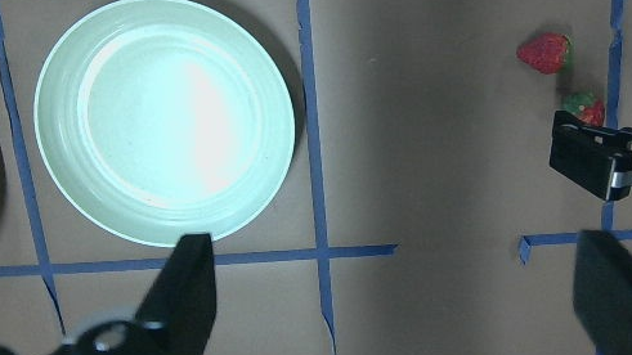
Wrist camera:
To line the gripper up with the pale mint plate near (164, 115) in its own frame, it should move 164mm to the left and 35mm down.
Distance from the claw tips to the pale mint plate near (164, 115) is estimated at 350mm.
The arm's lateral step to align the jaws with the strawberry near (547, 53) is 125mm to the right.
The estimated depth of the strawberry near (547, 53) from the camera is 438mm.
